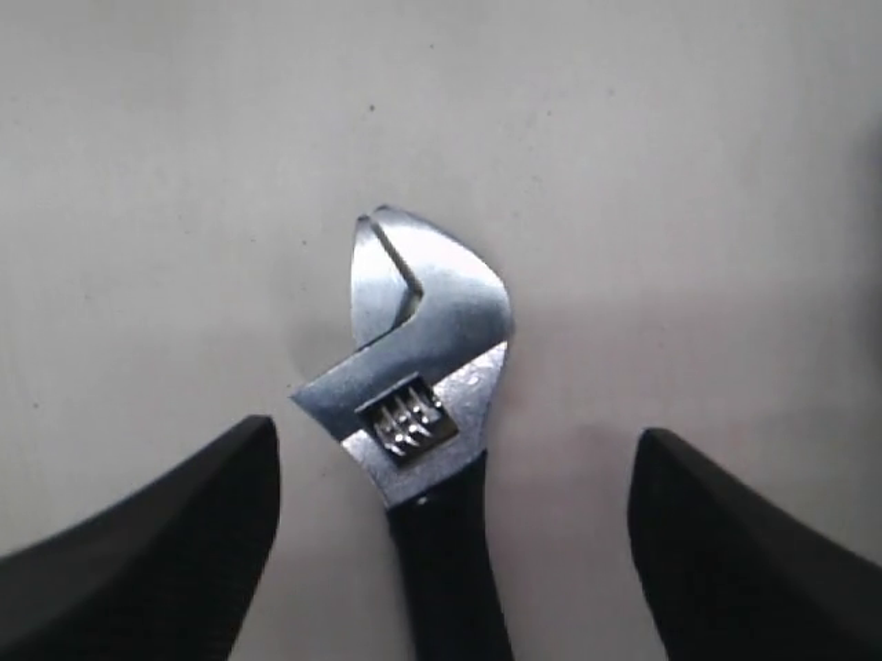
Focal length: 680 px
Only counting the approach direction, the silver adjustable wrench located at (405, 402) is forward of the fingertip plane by 0.025 m.
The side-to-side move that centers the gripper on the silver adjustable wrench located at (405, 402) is 0.008 m left.
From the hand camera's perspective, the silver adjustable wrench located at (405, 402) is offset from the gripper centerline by 0.005 m up.
